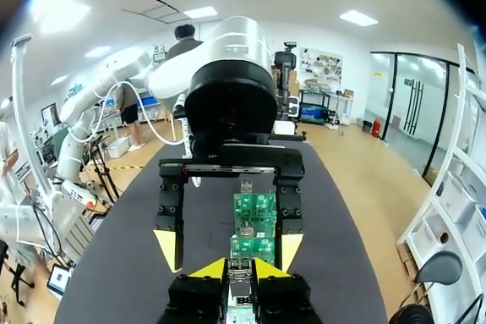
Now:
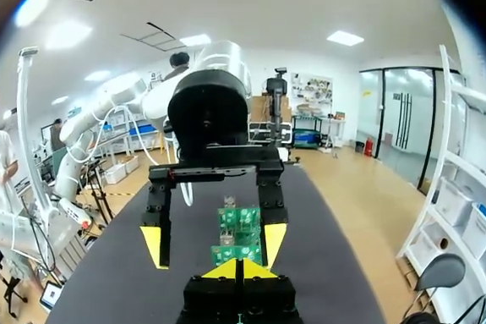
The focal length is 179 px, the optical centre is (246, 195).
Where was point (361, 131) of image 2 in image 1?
[369, 111]
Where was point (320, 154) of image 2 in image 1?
[327, 130]
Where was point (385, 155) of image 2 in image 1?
[392, 137]
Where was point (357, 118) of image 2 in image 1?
[366, 97]
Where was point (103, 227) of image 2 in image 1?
[107, 203]
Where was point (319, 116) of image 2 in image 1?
[327, 92]
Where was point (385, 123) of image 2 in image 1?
[394, 107]
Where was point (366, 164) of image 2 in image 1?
[372, 145]
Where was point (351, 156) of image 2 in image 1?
[357, 134]
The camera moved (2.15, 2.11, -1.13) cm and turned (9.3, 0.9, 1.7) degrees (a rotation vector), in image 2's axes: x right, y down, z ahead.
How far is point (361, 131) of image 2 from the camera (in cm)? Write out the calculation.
Match in image 1: (369, 111)
Lens distortion: too large to triangulate
Depth ~ 372.1 cm
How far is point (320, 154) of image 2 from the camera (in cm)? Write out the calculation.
Match in image 1: (327, 130)
Lens distortion: too large to triangulate
Depth ~ 336.1 cm
